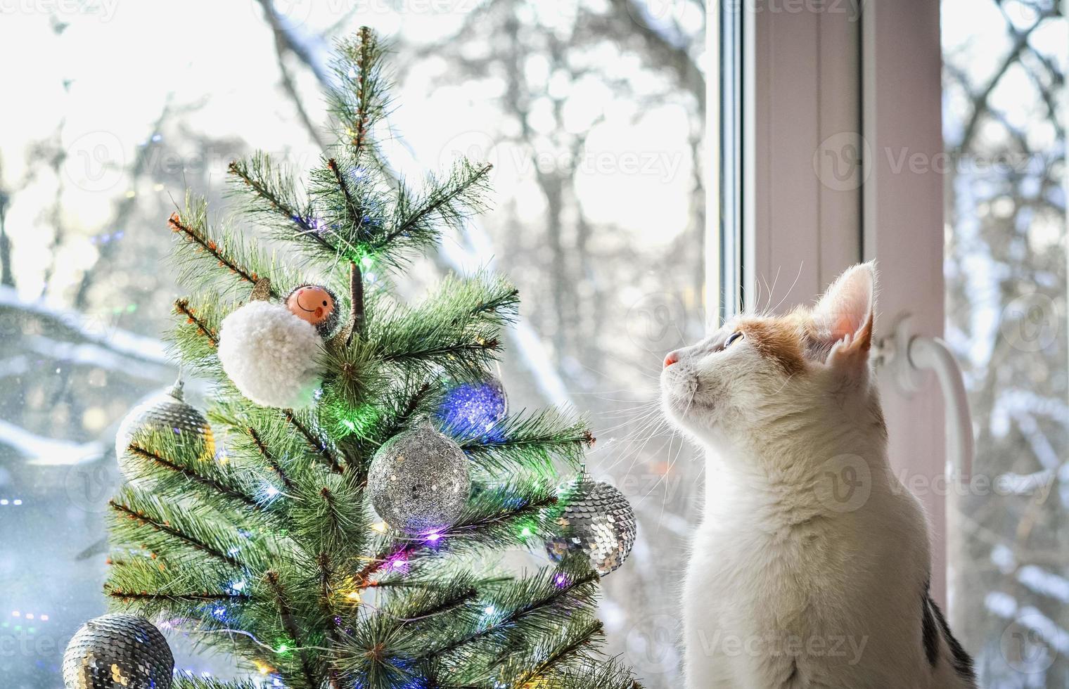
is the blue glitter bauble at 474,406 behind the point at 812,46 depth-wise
no
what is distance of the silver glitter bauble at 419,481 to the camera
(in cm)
approximately 49.7 centimeters
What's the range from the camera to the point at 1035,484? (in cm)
approximately 82.4 centimeters
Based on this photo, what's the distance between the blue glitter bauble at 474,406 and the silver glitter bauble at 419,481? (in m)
approximately 0.070 meters
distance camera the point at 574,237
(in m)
approximately 0.761 meters
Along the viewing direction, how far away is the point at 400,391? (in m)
approximately 0.546 meters
